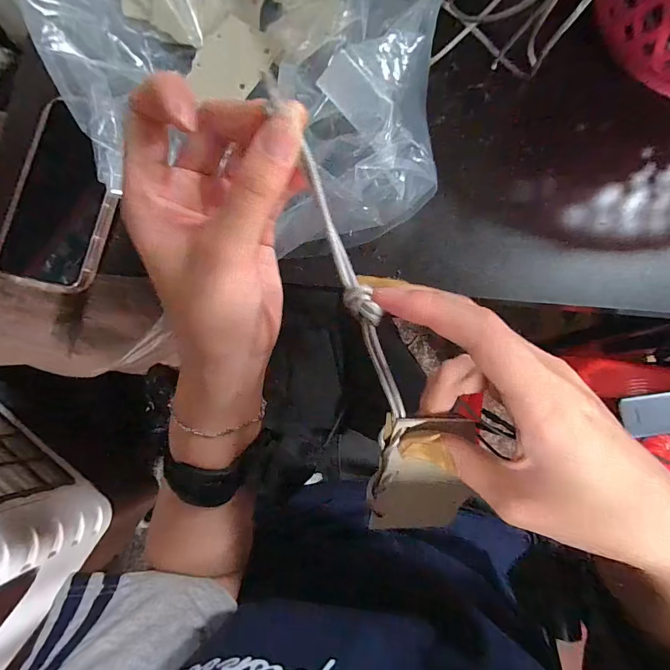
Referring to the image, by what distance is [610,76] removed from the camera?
0.341 metres

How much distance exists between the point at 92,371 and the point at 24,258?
1.112 feet

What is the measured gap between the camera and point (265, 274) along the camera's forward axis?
0.192m

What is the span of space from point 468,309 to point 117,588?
11.69 inches

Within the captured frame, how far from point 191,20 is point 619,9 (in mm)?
320

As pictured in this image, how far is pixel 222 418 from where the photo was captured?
200mm

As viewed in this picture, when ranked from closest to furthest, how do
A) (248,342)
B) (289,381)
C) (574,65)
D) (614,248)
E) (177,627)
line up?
(248,342)
(177,627)
(614,248)
(574,65)
(289,381)

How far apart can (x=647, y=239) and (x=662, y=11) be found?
0.150 meters

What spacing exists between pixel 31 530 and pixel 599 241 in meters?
0.755

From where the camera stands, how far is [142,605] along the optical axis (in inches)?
9.41

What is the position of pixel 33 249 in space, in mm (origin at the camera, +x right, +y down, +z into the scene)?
(-305, -86, 378)

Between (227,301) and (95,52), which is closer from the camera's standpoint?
(227,301)

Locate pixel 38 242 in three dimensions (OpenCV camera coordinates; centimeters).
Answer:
(-30.2, -9.4, 38.2)

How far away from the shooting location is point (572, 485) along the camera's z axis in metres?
0.141

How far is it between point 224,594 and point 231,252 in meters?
0.264

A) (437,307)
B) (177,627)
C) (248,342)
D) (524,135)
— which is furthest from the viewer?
(524,135)

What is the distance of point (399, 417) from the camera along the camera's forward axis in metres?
0.187

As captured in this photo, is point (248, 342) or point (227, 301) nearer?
point (227, 301)

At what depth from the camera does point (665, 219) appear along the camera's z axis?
297mm

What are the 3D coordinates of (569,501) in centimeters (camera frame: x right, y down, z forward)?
(9.0, 6.4, 14.4)

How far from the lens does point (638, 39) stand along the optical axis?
25.7 cm

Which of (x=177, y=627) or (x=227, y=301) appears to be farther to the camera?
(x=177, y=627)

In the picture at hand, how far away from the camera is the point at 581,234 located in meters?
0.298
